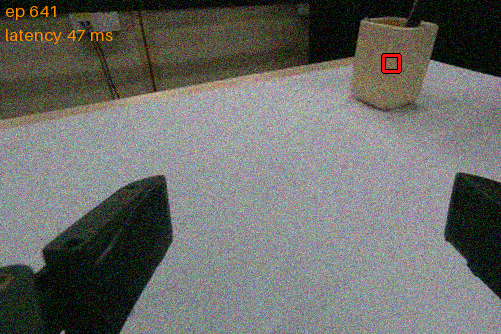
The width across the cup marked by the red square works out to 3.8in.
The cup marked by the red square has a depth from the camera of 15.1in.
